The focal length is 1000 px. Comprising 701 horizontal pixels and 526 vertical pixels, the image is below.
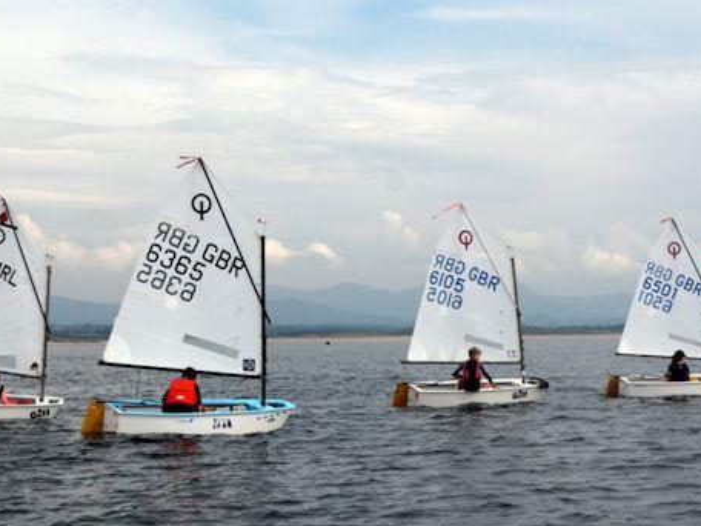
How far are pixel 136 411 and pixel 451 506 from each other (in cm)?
1442

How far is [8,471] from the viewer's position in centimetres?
3111

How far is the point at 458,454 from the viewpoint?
34126mm

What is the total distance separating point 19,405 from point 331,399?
76.1 feet

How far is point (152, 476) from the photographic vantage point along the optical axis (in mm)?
29825

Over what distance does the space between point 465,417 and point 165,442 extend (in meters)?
13.7

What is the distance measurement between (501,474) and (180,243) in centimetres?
1521

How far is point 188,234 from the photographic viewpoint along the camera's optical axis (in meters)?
38.2

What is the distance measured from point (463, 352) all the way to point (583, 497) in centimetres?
2299

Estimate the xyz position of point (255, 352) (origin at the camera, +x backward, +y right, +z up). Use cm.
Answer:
(-3896, -365, -347)

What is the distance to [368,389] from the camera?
69.8 metres

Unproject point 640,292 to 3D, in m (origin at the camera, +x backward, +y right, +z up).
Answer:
(-53.85, 15.72, -1.63)

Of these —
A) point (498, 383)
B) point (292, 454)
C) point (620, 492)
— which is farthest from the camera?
point (498, 383)

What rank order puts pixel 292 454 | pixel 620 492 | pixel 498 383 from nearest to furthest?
pixel 620 492, pixel 292 454, pixel 498 383

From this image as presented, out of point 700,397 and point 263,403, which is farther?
point 700,397

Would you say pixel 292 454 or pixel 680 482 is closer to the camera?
pixel 680 482

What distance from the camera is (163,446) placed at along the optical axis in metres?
35.5

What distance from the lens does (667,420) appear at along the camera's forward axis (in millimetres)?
42923

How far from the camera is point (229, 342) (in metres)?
38.7

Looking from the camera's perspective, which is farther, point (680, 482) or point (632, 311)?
point (632, 311)

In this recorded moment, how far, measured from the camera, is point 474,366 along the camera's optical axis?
150ft

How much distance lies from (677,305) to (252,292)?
2616 centimetres

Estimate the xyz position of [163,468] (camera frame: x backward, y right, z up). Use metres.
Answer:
(-31.08, -5.71, -6.27)
